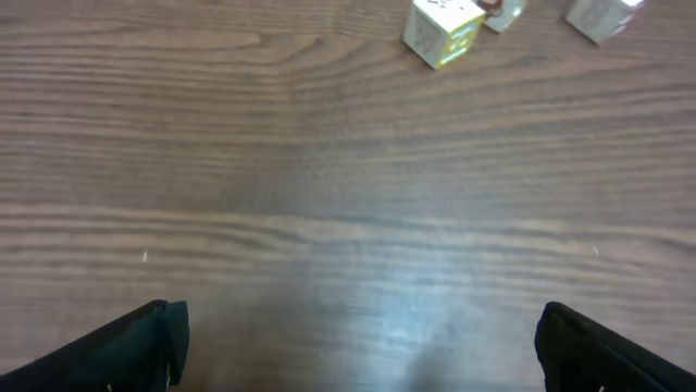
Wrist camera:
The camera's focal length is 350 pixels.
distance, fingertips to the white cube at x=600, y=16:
25.9cm
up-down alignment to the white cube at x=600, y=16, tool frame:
up: 7.7cm
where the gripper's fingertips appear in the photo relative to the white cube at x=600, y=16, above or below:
below
